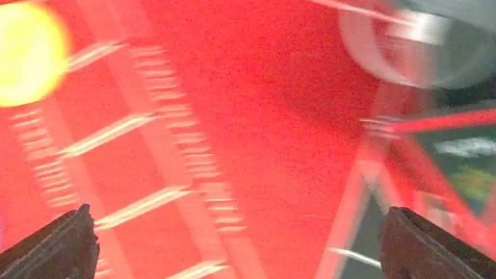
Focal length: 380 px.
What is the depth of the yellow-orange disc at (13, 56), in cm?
18.2
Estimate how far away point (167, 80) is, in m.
0.17
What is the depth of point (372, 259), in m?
0.16
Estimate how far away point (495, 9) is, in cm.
15.5
